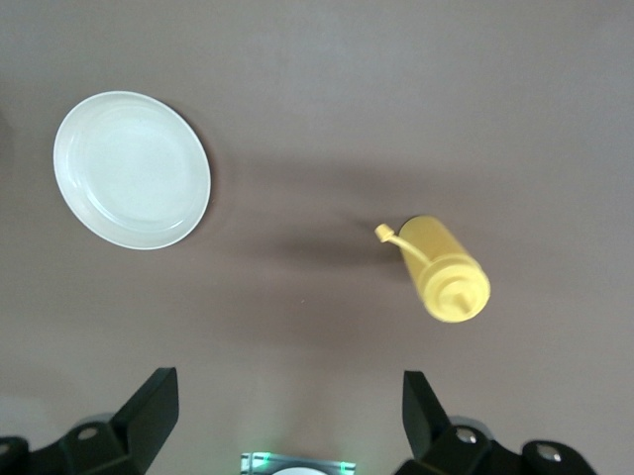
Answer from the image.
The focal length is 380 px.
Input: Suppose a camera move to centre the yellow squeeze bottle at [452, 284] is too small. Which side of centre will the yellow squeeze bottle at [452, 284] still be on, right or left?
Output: Right.
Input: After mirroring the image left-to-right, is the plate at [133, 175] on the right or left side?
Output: Right.
